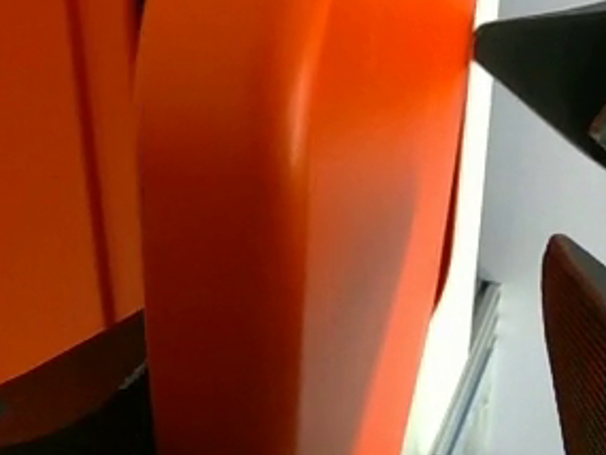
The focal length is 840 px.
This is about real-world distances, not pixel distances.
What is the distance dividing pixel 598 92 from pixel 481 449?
0.737 meters

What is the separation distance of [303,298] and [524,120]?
2.290ft

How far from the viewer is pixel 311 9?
0.216ft

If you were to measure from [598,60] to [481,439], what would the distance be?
0.721 metres

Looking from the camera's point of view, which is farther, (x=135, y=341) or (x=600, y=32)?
(x=600, y=32)

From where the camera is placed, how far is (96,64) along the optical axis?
0.107 m

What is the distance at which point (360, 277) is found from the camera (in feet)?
0.356

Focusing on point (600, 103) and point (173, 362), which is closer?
point (173, 362)

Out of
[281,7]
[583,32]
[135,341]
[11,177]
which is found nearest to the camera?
[281,7]

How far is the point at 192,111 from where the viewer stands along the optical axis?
66mm

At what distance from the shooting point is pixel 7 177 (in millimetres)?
122

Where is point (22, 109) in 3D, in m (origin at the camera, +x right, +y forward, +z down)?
(-0.037, 0.115, -0.016)

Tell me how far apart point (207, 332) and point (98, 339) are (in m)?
0.026

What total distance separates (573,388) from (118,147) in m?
0.069

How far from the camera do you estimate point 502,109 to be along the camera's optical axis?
2.427ft

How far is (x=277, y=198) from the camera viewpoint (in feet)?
0.220

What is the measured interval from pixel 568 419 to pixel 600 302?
0.023 metres

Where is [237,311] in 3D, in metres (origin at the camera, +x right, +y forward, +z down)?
(-0.005, 0.072, 0.007)

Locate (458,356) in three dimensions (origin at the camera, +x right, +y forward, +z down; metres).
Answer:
(0.133, 0.714, 0.109)

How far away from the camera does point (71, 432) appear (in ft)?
0.219

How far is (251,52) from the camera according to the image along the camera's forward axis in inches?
2.52

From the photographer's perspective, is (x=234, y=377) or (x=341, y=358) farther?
(x=341, y=358)

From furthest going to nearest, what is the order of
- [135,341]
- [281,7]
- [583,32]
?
[583,32] > [135,341] > [281,7]
